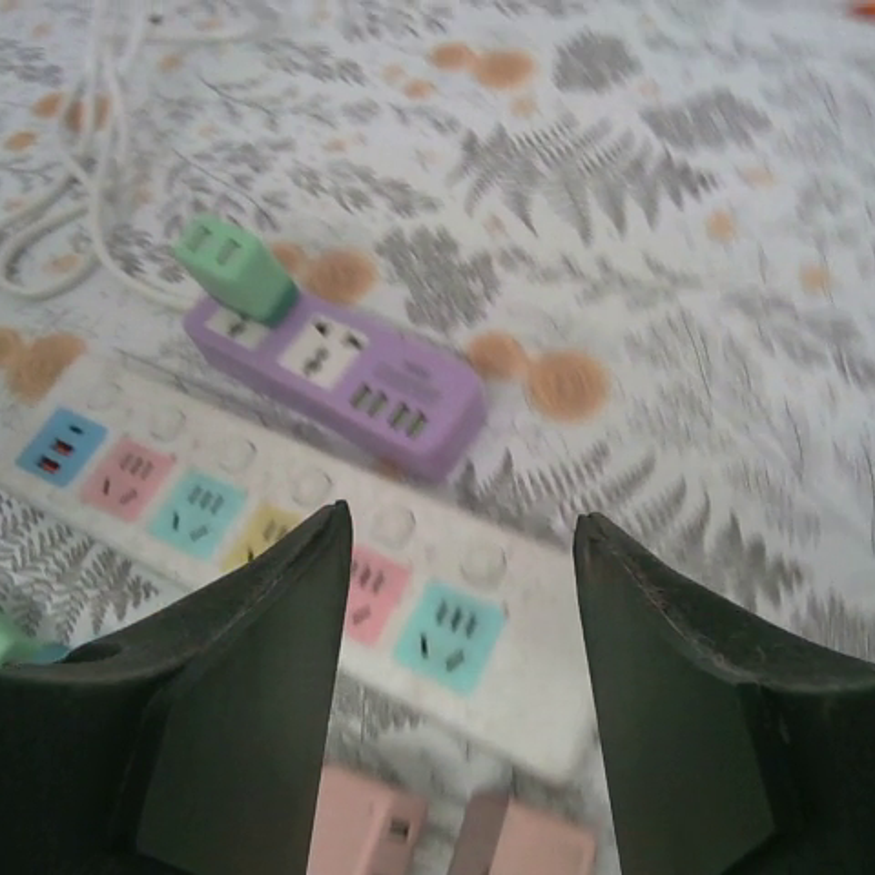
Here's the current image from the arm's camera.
1. Suppose each object is pasted where the other one was. Is the white power strip now to the right or left of the teal plug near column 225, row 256?
Left
2. If the teal plug's image x-coordinate (increasing rightward) were mistakenly reported using the white power strip's, would the value be too large or too small?
Too large
3. With a gradient filter shading the upper part of the frame, which of the white power strip or the teal plug receives heavier shading?
The teal plug
